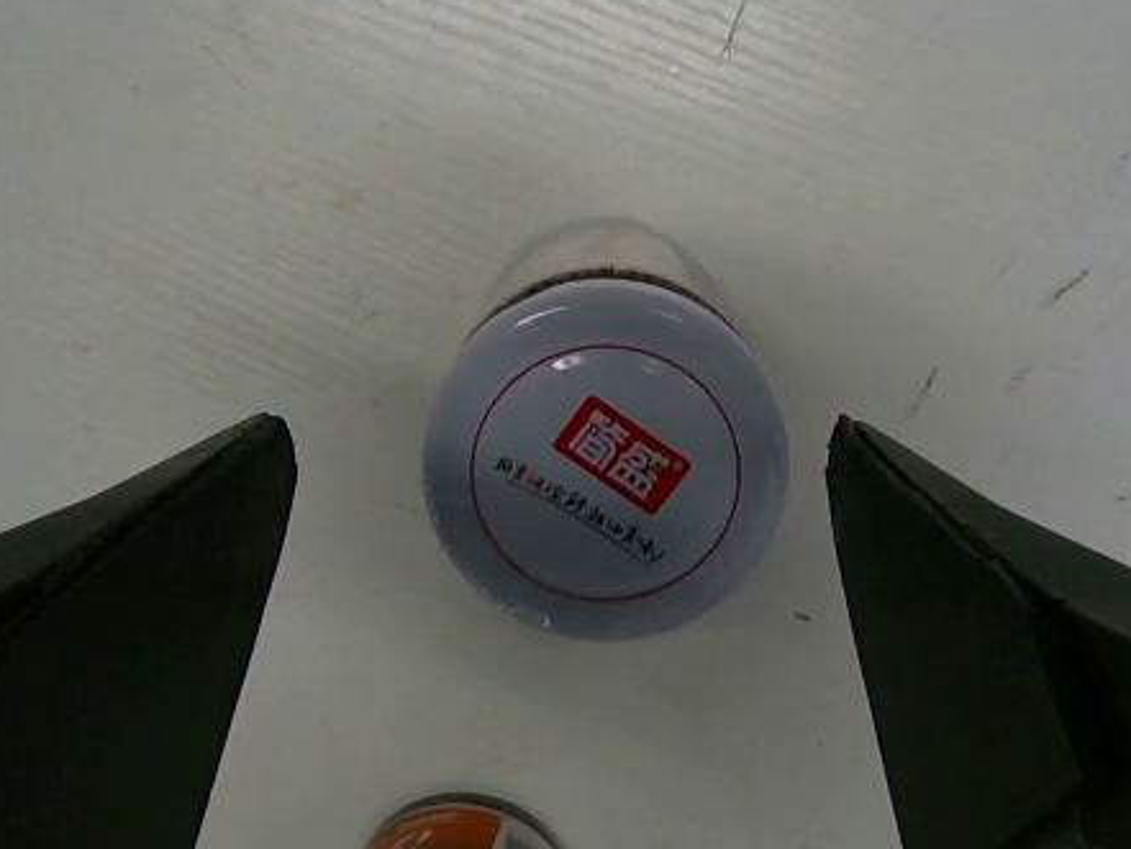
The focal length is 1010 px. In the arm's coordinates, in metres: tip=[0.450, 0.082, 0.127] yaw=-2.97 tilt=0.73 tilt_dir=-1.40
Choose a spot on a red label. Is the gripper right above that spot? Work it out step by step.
Red label: at (624, 455)
Going straight down, the gripper lands at: (562, 419)
Gap right in the image ≈ 0.010 m
Gap up in the image ≈ -0.006 m
Image right, in the arm's axes = (cos(yaw), sin(yaw)) = (cos(-2.97), sin(-2.97)) = (-0.985, -0.171)
Image up, in the arm's axes = (-sin(yaw), cos(yaw)) = (0.171, -0.985)
Move = gap right × image right + gap up × image up = 0.010 × (-0.985, -0.171) + (-0.006) × (0.171, -0.985) = (-0.011, 0.004) m
Goal = tip + move = (0.450, 0.082) + (-0.011, 0.004) = (0.439, 0.086) m
Length of the move = √((-0.011)² + 0.004²) = 0.012 m
Lined up (within 0.02 m)? 0.012 < 0.02, so yes
